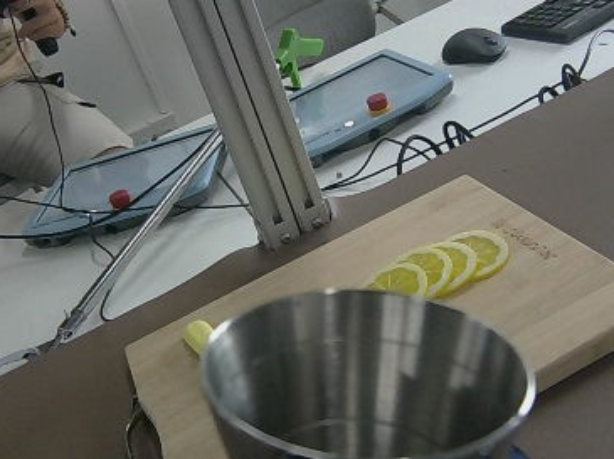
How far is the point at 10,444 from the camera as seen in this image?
23.64 inches

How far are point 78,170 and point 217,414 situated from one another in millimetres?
1134

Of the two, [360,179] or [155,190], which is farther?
[155,190]

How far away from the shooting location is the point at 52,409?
0.621 metres

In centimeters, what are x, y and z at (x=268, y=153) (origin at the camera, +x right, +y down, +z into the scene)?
(-3.3, -6.5, 67.2)

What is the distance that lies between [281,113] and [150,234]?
39.7 cm

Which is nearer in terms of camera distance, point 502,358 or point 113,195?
point 502,358

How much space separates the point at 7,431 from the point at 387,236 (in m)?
0.341

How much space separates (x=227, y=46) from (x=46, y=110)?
987mm

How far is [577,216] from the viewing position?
0.618 meters

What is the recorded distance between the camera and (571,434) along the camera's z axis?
449 mm

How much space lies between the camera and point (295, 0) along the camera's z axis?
7.340 ft

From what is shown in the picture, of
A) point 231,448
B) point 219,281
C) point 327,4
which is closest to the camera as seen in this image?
point 231,448

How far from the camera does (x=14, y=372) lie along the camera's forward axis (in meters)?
0.683

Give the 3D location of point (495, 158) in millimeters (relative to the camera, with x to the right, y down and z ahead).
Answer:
(176, -66, 733)

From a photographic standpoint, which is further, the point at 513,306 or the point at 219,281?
the point at 219,281

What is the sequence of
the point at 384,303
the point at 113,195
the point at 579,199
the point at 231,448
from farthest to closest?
the point at 113,195 > the point at 579,199 > the point at 384,303 > the point at 231,448

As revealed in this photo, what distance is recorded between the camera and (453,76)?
119.6cm

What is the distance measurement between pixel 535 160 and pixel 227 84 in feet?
0.936

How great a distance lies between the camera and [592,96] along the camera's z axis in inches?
30.46

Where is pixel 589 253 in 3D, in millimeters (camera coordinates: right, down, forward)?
(196, 16, 549)

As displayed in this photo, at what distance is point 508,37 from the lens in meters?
1.257

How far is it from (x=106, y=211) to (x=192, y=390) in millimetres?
589
